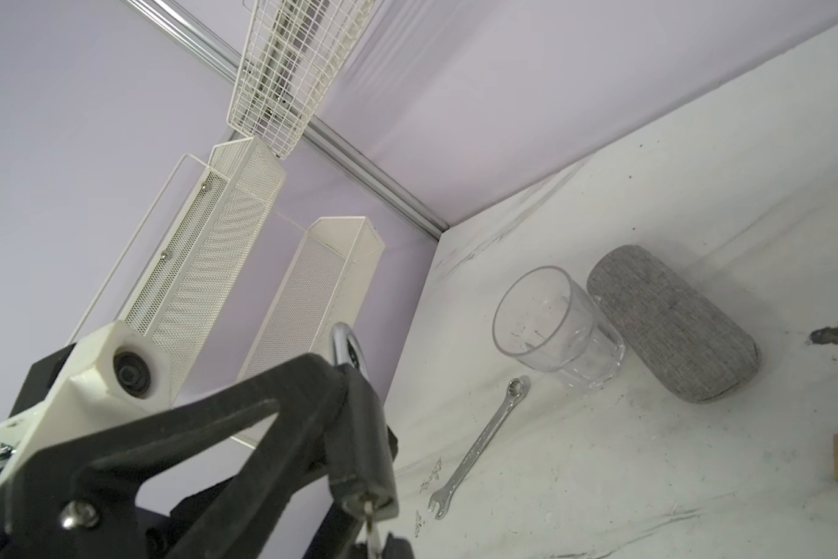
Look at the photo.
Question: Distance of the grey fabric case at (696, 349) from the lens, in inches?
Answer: About 11.1 inches

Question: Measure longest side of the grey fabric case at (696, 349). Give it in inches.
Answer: About 6.0 inches

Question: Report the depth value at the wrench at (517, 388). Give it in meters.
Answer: About 0.451 meters

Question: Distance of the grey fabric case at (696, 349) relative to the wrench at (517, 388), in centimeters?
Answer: About 18.6 centimeters

